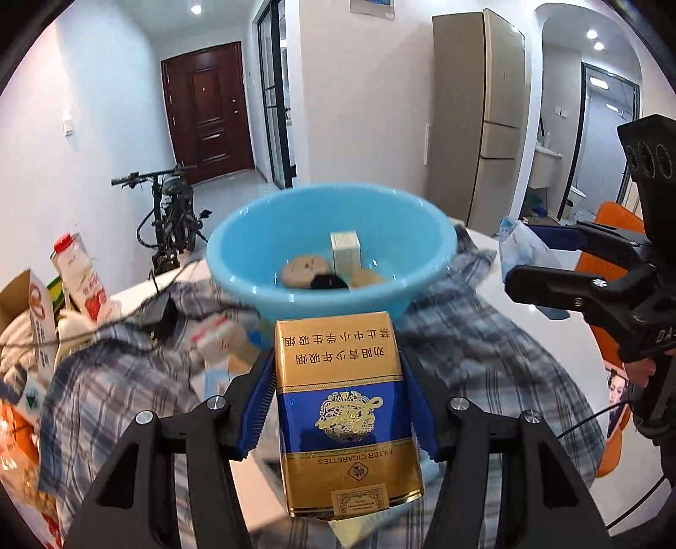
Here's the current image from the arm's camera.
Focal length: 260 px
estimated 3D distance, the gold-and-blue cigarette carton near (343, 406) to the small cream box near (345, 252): 31.1 centimetres
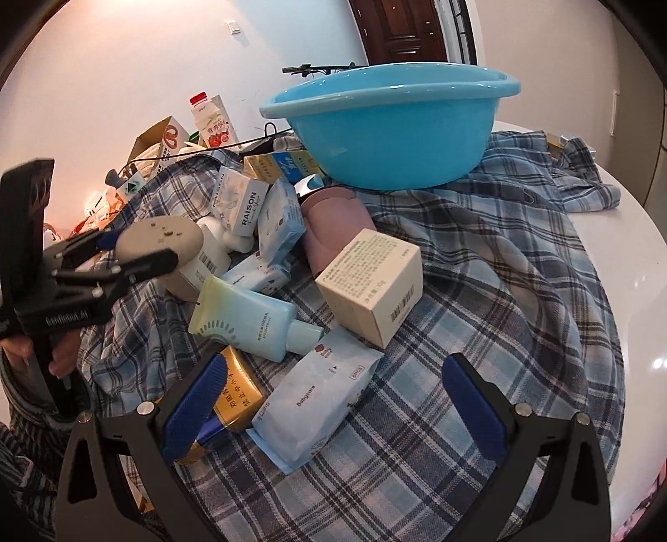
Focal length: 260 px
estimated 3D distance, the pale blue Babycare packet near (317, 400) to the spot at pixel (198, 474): 12.0 centimetres
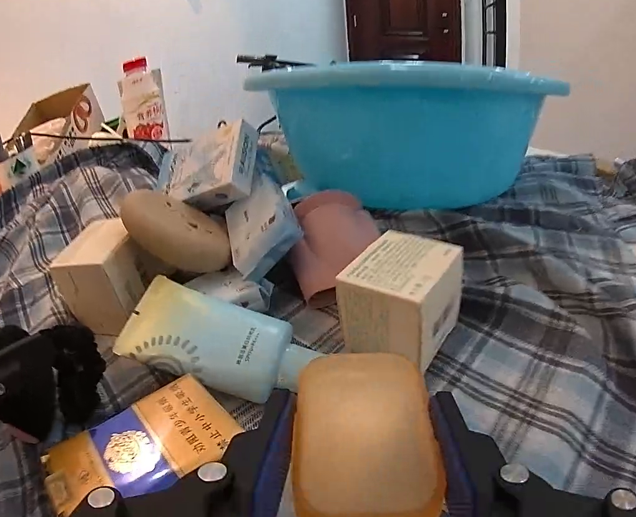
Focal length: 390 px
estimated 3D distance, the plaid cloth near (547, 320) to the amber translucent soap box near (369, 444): 14.7 centimetres
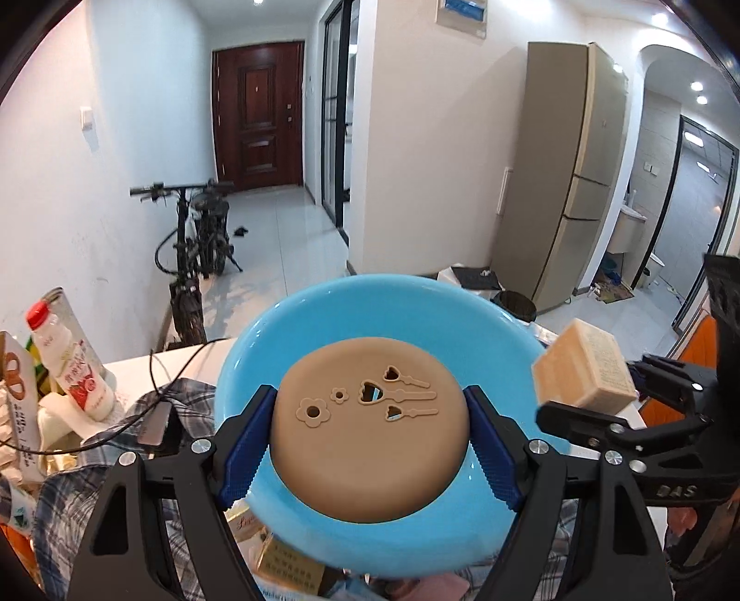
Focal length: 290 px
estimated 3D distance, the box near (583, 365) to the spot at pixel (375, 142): 138.0 centimetres
